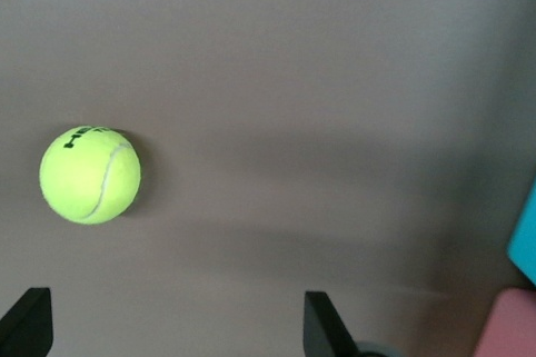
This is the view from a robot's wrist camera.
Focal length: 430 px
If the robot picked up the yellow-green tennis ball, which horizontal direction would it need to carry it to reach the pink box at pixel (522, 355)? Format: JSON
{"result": "right"}
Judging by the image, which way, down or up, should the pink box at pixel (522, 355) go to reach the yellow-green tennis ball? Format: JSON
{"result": "up"}
